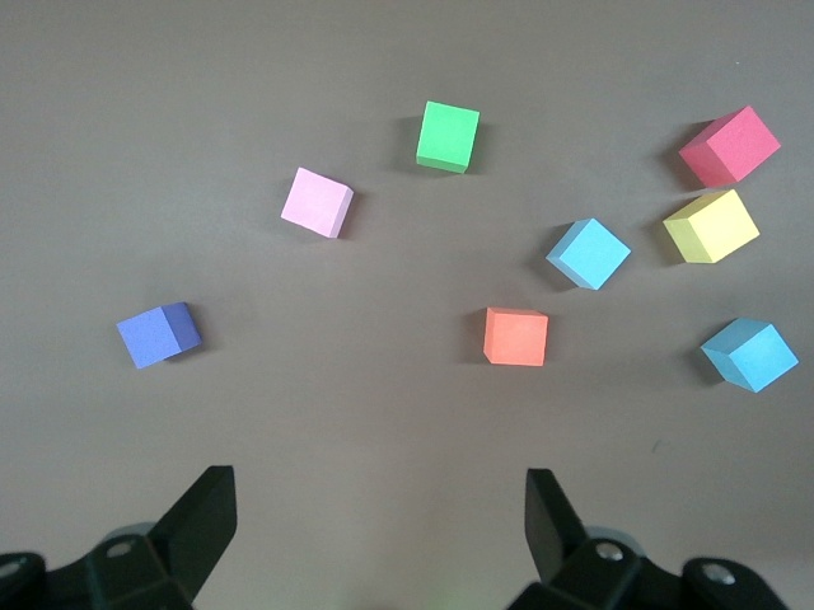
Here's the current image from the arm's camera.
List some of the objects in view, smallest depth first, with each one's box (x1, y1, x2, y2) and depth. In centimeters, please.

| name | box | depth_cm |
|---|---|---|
| light pink cube | [679, 107, 781, 187] | 55.0 |
| green cube | [416, 102, 479, 173] | 55.3 |
| yellow cube | [664, 189, 759, 263] | 56.1 |
| light pink cube | [281, 168, 354, 238] | 56.6 |
| light blue cube | [546, 219, 631, 290] | 56.7 |
| orange cube | [483, 308, 548, 366] | 58.0 |
| light blue cube | [702, 318, 799, 393] | 58.2 |
| light blue cube | [117, 302, 201, 369] | 58.8 |

